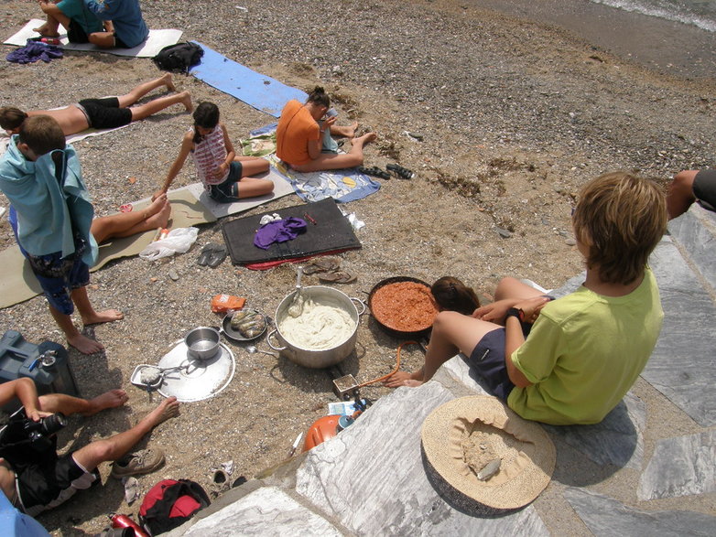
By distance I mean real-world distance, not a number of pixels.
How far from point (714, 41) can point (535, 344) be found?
15.3 m

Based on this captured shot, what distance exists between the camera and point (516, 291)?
140 inches

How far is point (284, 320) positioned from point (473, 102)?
585 cm

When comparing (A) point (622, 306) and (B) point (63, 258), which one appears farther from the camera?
(B) point (63, 258)

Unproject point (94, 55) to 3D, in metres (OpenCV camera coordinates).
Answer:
(-4.65, -3.77, 8.81)

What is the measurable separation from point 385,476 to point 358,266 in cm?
278

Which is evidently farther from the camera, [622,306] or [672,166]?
[672,166]

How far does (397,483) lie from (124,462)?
6.34 ft

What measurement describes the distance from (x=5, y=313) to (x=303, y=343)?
2.66 m

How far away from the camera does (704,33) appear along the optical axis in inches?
537

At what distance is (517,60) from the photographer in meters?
10.1

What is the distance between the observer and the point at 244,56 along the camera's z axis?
9094mm

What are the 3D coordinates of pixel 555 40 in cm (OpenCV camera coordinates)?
(455, -526, 1151)

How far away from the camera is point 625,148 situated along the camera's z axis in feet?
24.6

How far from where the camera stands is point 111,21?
8.80 metres

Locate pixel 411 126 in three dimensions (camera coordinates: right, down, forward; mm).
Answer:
(809, -2144, 7543)

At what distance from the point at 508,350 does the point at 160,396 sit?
2.65 metres

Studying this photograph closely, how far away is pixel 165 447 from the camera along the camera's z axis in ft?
11.6

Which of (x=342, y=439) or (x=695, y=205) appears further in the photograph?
(x=695, y=205)

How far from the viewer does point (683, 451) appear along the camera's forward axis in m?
2.70

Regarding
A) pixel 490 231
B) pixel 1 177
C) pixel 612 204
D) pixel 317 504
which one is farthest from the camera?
pixel 490 231

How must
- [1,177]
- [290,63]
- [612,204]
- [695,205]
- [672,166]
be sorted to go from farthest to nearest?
1. [290,63]
2. [672,166]
3. [695,205]
4. [1,177]
5. [612,204]

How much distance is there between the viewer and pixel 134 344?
13.8 feet
